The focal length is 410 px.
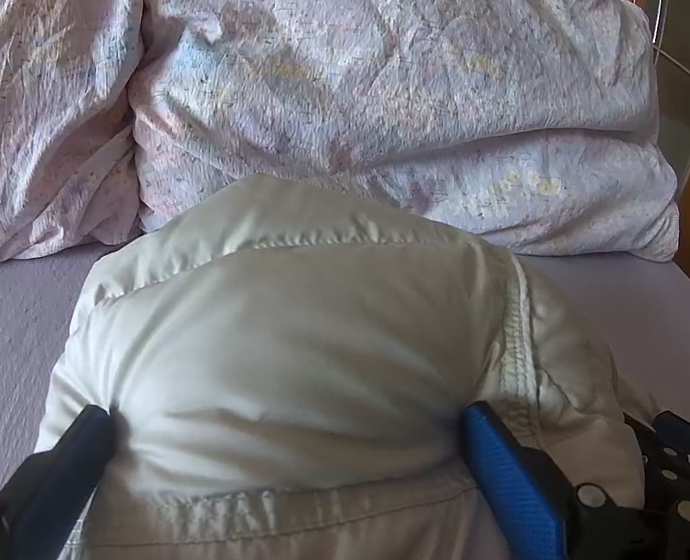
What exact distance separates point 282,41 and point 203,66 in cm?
5.9

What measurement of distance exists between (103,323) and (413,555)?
10.8 centimetres

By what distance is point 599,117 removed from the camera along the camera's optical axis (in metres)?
0.306

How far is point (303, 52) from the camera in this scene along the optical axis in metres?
0.261

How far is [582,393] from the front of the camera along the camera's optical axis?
0.380 feet

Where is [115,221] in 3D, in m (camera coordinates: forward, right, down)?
(0.265, -0.165, -0.045)

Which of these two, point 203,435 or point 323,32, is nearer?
point 203,435

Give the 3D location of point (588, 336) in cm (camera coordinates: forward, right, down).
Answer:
(13.5, 9.2, 2.0)

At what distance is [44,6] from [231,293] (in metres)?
0.296

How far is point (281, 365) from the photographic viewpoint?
9.7 centimetres

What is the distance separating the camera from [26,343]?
0.637 ft

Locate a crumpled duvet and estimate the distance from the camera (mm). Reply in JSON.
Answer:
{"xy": [324, 48], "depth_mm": 260}

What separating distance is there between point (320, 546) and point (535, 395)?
0.250 feet

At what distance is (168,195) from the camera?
263 millimetres

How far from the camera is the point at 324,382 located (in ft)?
0.322

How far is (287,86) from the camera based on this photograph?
0.841ft

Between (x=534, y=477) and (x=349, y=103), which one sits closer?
(x=534, y=477)

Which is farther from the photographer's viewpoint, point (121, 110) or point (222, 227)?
point (121, 110)
